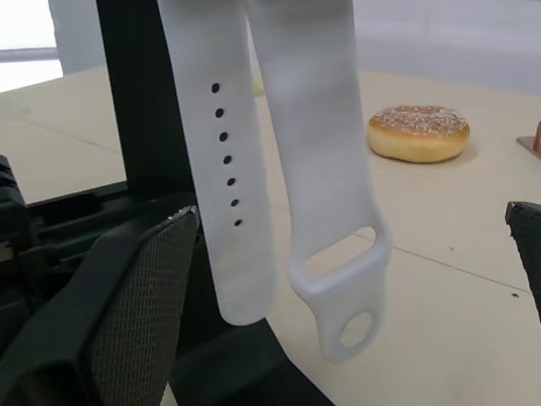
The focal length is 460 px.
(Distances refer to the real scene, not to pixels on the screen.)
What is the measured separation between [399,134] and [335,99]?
0.30m

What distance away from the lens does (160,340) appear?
82 mm

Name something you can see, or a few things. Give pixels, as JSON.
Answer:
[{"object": "black stand", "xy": [136, 82]}]

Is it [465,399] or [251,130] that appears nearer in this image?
[251,130]

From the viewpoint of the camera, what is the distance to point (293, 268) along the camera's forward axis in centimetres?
13.3

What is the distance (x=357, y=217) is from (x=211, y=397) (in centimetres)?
11.5

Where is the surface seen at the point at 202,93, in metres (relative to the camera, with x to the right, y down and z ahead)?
(-0.018, -0.029, 0.124)

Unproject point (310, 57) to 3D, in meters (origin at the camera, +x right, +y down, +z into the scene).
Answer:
(0.009, -0.033, 0.104)

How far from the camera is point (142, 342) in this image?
0.07 metres

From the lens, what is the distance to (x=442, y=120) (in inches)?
15.45

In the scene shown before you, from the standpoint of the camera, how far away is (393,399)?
200mm

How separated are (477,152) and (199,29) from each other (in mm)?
365

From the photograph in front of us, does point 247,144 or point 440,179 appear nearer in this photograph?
point 247,144

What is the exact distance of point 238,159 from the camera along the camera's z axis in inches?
5.42

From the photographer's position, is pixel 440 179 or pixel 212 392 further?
pixel 440 179

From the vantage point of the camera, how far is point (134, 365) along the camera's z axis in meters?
0.07

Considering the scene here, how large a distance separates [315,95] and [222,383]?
147 millimetres

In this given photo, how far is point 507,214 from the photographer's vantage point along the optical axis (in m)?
0.10
